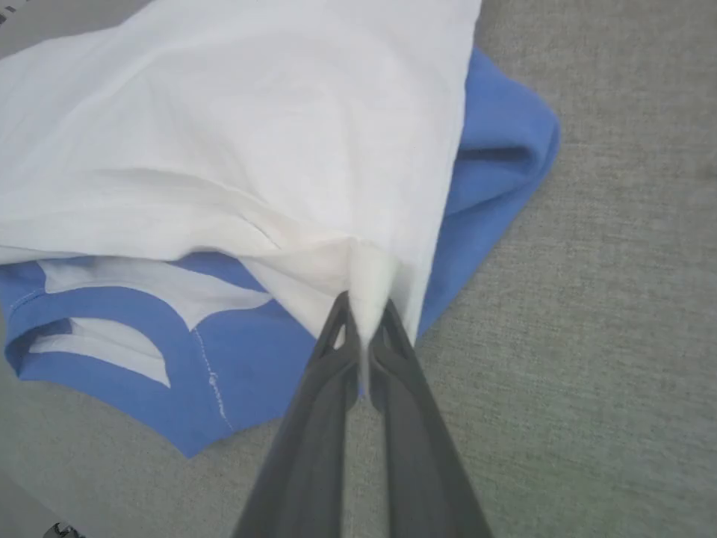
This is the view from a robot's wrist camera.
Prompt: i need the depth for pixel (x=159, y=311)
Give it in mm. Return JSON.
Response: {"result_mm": 167}

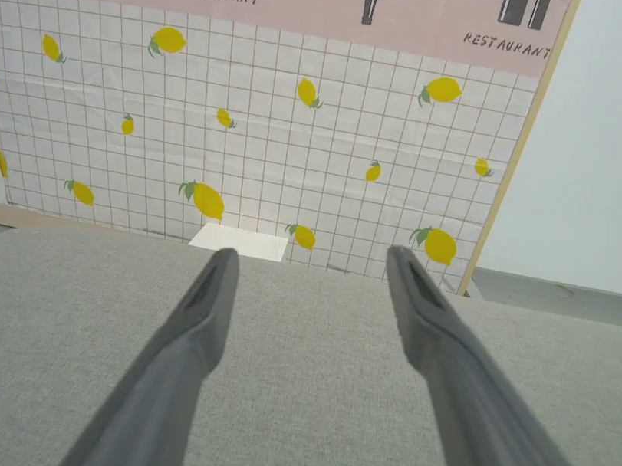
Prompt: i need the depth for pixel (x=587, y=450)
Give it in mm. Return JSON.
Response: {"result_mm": 269}

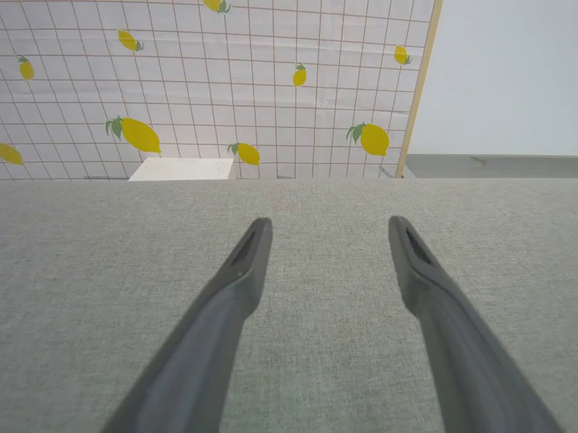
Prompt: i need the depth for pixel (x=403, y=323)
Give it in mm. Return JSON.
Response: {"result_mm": 154}

